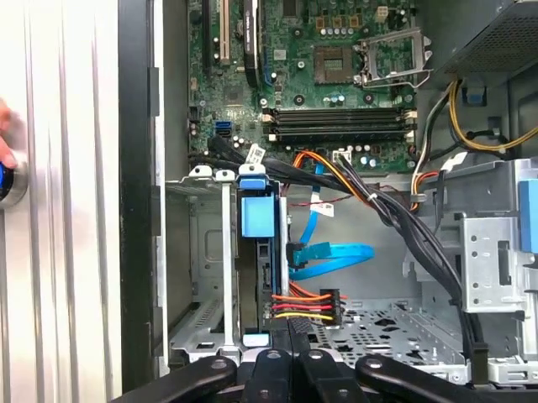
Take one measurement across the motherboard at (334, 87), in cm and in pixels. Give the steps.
Real size ≈ 24.5 cm
Edges: (189, 87), (413, 87)
Size in pixels = 413 − 189 = 224 px
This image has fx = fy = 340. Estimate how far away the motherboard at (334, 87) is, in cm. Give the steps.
Distance = focal length × real size ÷ size in pixels = 340 × 24.5 ÷ 224 = 37.2 cm
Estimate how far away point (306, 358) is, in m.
0.115
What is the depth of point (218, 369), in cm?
10.5
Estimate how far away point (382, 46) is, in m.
0.368
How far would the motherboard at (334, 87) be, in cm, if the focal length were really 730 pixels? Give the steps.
Distance = focal length × real size ÷ size in pixels = 730 × 24.5 ÷ 224 = 79.8 cm
